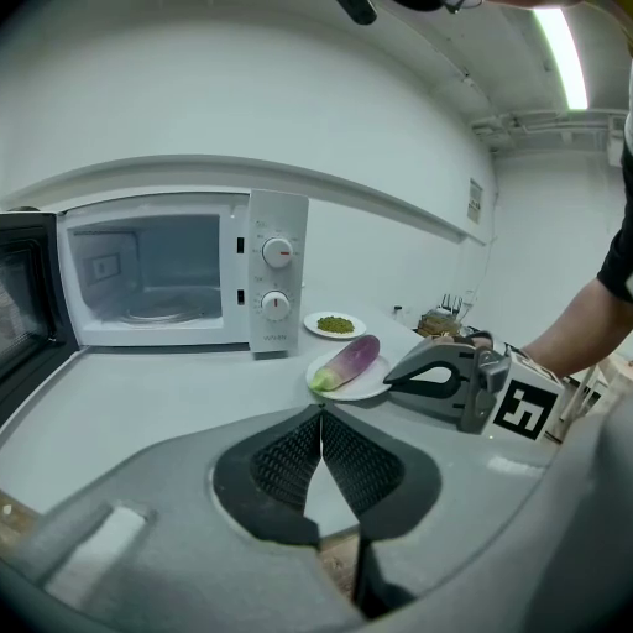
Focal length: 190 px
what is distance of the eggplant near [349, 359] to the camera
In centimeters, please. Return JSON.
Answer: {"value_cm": 24.8}
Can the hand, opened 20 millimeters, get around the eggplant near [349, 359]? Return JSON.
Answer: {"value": false}
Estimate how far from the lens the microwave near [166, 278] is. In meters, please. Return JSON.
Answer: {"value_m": 0.439}
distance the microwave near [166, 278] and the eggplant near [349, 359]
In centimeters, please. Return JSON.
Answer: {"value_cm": 54.6}
